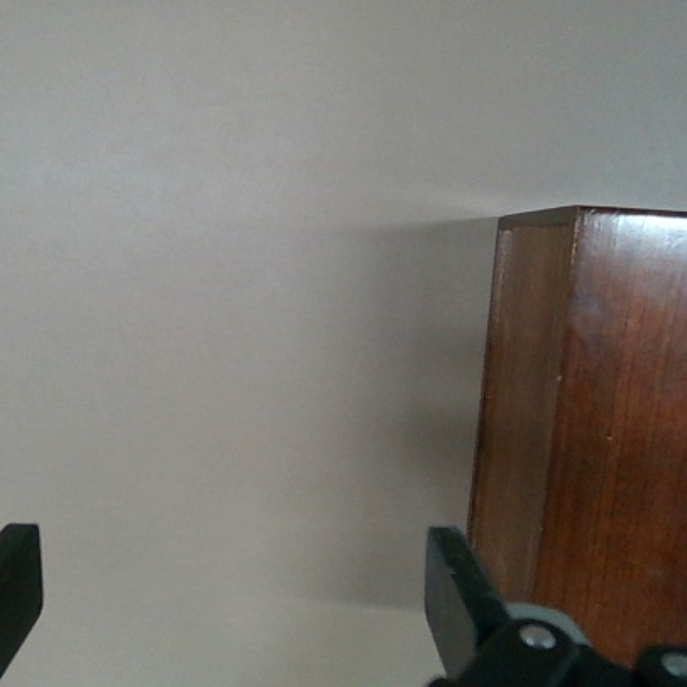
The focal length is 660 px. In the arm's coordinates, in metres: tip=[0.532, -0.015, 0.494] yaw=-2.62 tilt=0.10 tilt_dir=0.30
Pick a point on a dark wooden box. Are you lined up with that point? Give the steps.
Dark wooden box: at (643, 484)
Spot straight below the gripper: (314, 341)
Offset right in the image ≈ 0.226 m
Offset up in the image ≈ -0.076 m
Image right, in the arm's axes = (cos(yaw), sin(yaw)) = (cos(-2.62), sin(-2.62)) = (-0.867, -0.498)
Image up, in the arm's axes = (-sin(yaw), cos(yaw)) = (0.498, -0.867)
Move = offset right × image right + offset up × image up = 0.226 × (-0.867, -0.498) + (-0.076) × (0.498, -0.867) = (-0.234, -0.047) m
Target = tip + move = (0.532, -0.015) + (-0.234, -0.047) = (0.298, -0.062) m
Length of the move = √((-0.234)² + (-0.047)²) = 0.239 m
Lined up (within 0.02 m)? 0.239 ≥ 0.02, so no
